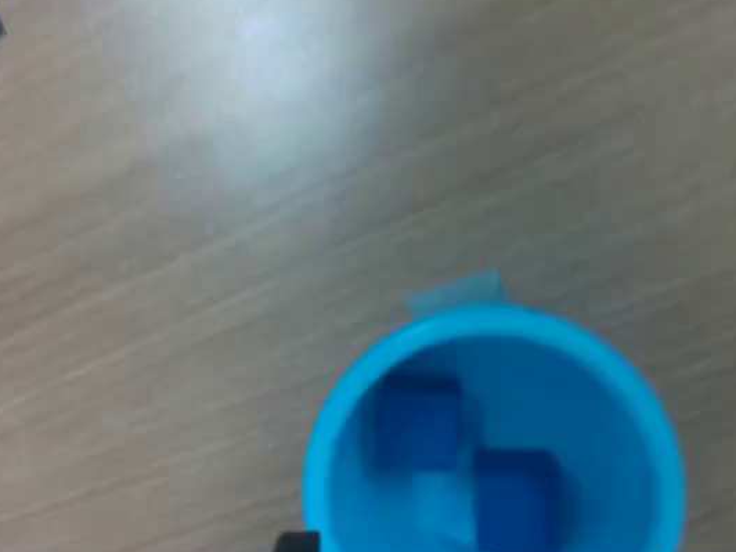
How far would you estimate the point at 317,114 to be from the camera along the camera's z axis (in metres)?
0.290

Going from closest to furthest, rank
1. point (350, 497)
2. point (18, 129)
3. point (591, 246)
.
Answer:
point (350, 497), point (591, 246), point (18, 129)

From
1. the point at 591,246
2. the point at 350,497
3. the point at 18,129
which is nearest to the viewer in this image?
the point at 350,497

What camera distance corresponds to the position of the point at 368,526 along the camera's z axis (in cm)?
25.9

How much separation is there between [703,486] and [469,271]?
108mm

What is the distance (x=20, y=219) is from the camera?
1.014 feet

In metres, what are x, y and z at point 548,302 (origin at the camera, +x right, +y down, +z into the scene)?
(0.062, 0.009, 0.289)

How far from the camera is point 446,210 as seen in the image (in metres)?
0.289

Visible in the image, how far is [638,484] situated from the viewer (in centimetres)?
23.6

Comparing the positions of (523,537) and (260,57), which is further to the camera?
(260,57)

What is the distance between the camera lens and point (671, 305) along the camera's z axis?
0.931 ft

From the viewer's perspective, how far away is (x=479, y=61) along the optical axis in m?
0.281

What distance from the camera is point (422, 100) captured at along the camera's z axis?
0.285 meters

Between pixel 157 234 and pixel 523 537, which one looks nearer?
pixel 523 537

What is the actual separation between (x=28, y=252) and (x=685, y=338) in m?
0.233

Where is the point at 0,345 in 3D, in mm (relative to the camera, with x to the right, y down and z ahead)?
(-134, 25, 316)

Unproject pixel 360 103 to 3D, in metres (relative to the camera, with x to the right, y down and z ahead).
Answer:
(-0.003, -0.059, 0.288)

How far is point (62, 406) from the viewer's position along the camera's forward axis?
31.6 cm

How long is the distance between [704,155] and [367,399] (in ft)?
0.446

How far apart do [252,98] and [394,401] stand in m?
0.115

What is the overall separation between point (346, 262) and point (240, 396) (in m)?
0.063

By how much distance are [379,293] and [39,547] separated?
0.529ft

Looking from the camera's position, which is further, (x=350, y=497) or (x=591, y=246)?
(x=591, y=246)
